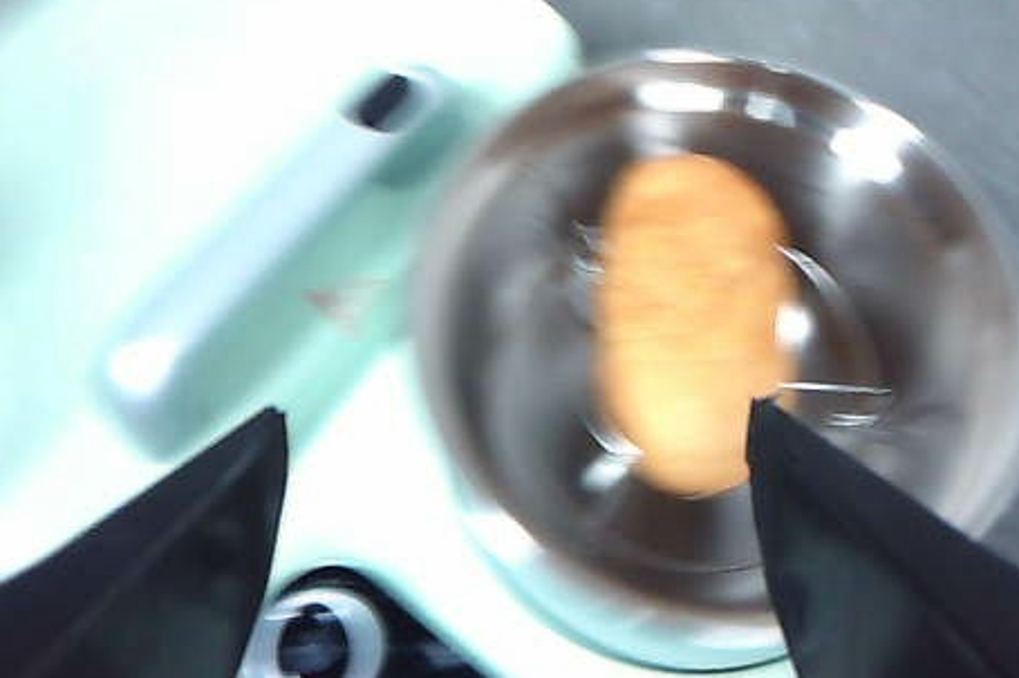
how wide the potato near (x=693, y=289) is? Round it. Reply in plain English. The true width of the potato near (x=693, y=289) is 5 centimeters.
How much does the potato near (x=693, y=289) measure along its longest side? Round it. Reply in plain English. In real life, the potato near (x=693, y=289) is about 9 centimeters long.
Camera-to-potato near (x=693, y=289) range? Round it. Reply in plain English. The z-distance from the camera to the potato near (x=693, y=289) is 26 centimeters.
